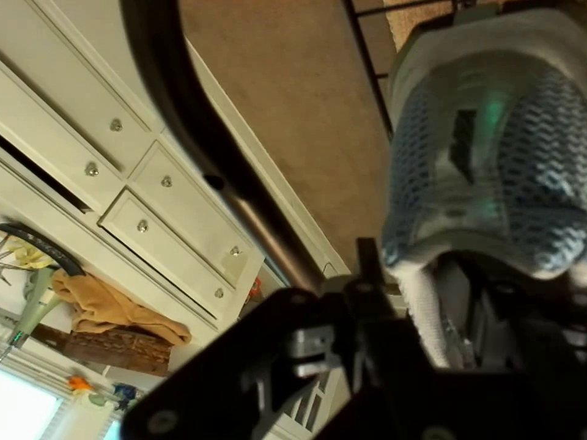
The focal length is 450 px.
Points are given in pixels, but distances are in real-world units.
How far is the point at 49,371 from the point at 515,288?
74.86 inches

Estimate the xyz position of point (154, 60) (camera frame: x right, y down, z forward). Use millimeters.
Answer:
(-34, -39, 113)

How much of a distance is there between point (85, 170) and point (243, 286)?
2.727 feet

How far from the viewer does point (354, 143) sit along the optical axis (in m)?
1.85

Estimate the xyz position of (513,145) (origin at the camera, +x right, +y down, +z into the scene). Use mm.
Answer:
(66, -22, 130)

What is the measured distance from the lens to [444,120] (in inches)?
5.62

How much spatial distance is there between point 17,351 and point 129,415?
5.930 feet

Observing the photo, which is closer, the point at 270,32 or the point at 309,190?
the point at 270,32

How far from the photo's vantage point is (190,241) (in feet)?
5.54

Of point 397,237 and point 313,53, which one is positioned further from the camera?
point 313,53

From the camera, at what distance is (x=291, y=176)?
84.83 inches

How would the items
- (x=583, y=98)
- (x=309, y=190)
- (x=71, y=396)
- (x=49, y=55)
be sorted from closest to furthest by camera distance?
1. (x=583, y=98)
2. (x=49, y=55)
3. (x=71, y=396)
4. (x=309, y=190)

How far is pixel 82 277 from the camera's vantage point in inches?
56.95

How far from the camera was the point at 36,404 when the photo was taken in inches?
67.15

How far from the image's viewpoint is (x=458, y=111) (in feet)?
0.46

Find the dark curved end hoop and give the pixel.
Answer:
(161, 73)

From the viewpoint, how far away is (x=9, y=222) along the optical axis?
4.292ft

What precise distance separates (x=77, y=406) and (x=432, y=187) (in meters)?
1.99
